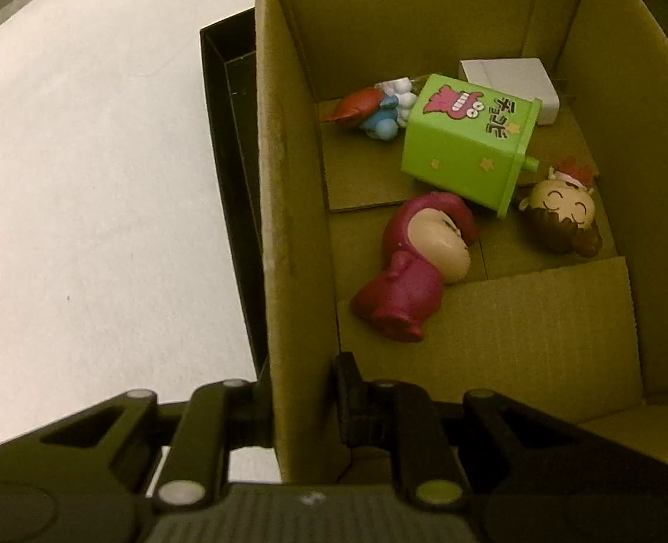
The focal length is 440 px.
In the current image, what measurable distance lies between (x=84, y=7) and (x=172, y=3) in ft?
0.35

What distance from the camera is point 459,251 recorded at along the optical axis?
7.02 inches

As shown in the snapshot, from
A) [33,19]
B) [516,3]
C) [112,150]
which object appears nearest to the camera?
[516,3]

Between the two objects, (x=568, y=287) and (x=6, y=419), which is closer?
(x=568, y=287)

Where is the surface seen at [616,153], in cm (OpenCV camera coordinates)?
(14.0, -5.7, 17.9)

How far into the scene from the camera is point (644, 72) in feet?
0.45

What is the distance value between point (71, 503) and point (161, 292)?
0.18 m

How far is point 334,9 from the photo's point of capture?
0.566 feet

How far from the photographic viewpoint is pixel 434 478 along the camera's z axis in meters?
0.06

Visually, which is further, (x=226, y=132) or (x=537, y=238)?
(x=226, y=132)

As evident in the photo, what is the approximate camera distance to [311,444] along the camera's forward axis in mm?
120

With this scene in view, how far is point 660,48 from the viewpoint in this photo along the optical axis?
12.2 cm

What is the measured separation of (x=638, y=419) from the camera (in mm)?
156

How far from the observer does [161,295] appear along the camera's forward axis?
225mm

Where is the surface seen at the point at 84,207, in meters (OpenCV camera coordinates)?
(-0.158, -0.040, 0.245)

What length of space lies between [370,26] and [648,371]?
0.709ft

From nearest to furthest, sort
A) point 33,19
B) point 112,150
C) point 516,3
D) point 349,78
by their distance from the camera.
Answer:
1. point 516,3
2. point 349,78
3. point 112,150
4. point 33,19

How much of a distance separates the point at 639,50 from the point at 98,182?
0.30 metres

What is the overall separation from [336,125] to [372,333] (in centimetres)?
11.0

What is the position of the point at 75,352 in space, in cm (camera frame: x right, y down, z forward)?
(-15.3, 5.0, 22.7)

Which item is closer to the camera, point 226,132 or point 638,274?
point 638,274

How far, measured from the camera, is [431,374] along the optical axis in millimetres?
187

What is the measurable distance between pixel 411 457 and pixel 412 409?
0.02m
